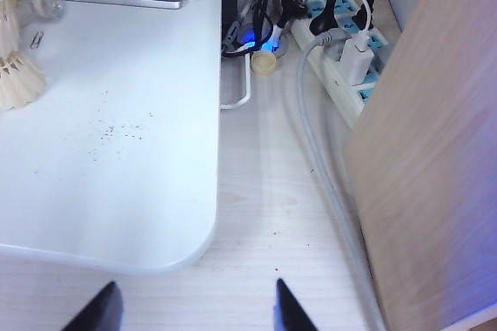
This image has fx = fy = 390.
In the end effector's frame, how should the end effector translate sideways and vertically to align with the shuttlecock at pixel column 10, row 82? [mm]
left 193 millimeters, then down 62 millimeters
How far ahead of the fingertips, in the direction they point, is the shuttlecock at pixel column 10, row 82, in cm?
24.8 centimeters
